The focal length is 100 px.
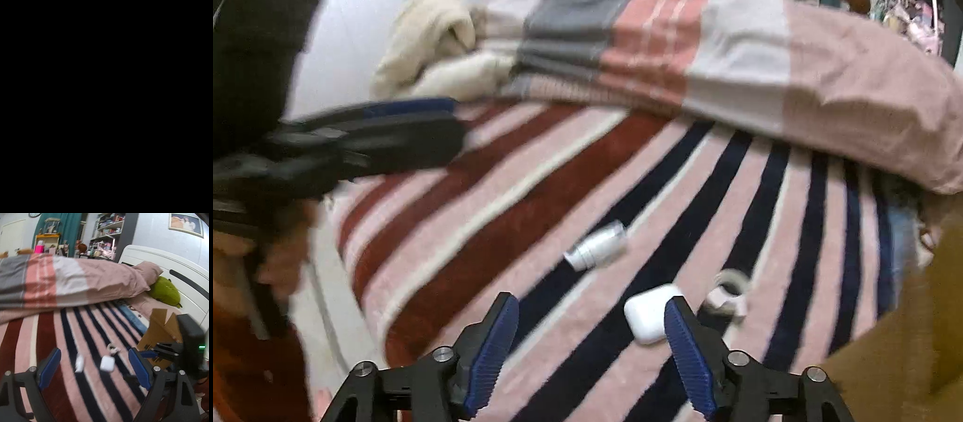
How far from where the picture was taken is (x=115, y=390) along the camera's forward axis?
22.5cm

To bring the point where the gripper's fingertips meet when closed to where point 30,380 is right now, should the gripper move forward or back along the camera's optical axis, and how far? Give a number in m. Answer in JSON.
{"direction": "back", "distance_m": 0.079}

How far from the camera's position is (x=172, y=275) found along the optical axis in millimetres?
752

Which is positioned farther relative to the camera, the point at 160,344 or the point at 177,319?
the point at 160,344

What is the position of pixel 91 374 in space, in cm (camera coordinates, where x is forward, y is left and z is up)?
(25.1, 3.3, -16.5)

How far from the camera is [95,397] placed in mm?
194

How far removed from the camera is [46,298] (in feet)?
1.27

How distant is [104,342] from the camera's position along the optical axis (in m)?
0.37

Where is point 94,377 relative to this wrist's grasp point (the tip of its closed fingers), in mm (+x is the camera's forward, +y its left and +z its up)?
(115, 12, -132)

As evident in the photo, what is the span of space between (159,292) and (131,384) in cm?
73.0

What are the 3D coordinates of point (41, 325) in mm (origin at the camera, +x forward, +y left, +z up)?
(344, 253, -32)

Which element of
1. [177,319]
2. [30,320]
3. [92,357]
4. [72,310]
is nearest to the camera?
[177,319]

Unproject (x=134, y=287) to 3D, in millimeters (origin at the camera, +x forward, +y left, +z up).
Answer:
(626, -206, 200)

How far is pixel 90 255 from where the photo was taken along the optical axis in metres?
1.44

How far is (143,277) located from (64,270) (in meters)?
0.53

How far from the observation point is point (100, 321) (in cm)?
47.6

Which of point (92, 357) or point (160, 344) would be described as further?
point (92, 357)

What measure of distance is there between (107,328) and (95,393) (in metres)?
0.29

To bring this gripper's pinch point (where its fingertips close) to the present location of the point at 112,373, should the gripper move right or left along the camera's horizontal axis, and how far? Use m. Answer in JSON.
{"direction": "right", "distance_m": 0.041}

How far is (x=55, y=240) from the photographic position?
1.75m

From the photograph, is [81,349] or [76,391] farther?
[81,349]

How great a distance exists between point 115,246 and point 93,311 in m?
1.50

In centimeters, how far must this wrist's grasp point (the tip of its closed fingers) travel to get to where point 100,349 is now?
21.9

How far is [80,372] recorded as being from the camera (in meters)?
0.24

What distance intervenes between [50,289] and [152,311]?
445mm

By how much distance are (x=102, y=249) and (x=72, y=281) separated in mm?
1421

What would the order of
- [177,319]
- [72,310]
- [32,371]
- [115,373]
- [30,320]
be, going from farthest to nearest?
[72,310], [30,320], [115,373], [177,319], [32,371]
